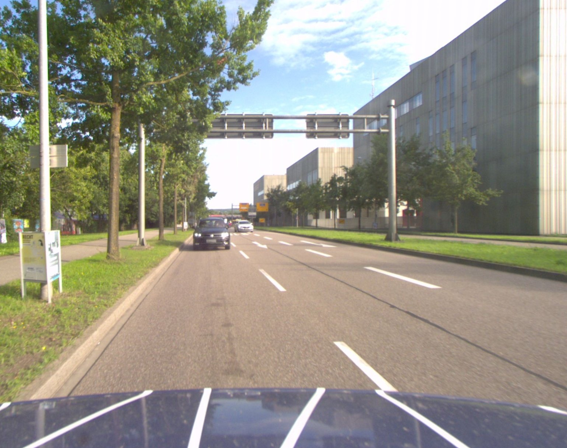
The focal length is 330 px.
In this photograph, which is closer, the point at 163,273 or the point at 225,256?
the point at 163,273

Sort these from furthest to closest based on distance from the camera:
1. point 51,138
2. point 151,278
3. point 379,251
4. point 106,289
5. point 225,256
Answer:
point 379,251 > point 225,256 > point 51,138 > point 151,278 > point 106,289

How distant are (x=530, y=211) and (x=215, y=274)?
36.5 metres

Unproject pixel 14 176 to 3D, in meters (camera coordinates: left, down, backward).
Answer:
(15.62, -2.77, -16.31)

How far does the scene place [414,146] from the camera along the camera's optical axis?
45430mm

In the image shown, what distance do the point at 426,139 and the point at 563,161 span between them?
55.4 feet

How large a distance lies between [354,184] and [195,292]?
157 ft

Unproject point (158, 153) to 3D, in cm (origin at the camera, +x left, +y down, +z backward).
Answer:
(767, -423, -1883)

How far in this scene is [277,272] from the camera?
10160 mm

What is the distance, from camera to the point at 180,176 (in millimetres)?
28063

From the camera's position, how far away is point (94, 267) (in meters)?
8.96

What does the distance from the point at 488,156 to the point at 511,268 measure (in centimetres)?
3601

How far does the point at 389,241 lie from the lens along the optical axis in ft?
59.3

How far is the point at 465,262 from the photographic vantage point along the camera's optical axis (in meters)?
11.6

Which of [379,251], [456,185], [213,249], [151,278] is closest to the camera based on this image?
[151,278]

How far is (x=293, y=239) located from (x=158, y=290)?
1811 centimetres

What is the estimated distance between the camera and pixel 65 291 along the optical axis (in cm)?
627

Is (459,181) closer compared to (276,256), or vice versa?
(276,256)

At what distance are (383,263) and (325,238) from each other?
10.5 metres

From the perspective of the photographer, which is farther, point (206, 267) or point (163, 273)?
point (206, 267)

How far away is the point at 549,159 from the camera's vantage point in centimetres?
3655

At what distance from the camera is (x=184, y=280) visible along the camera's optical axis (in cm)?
880

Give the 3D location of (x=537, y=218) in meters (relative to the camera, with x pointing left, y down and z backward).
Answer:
(-21.91, -0.54, -36.60)
